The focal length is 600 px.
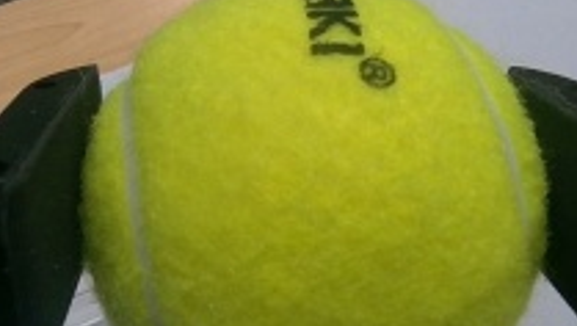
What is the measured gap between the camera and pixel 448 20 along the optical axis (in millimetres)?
332

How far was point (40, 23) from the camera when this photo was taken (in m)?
0.373

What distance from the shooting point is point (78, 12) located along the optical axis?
0.375 meters

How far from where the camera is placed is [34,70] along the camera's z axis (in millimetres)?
356

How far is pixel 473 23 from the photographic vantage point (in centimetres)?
33.1

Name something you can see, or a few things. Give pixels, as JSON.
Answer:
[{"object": "yellow tennis ball", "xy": [313, 203]}]
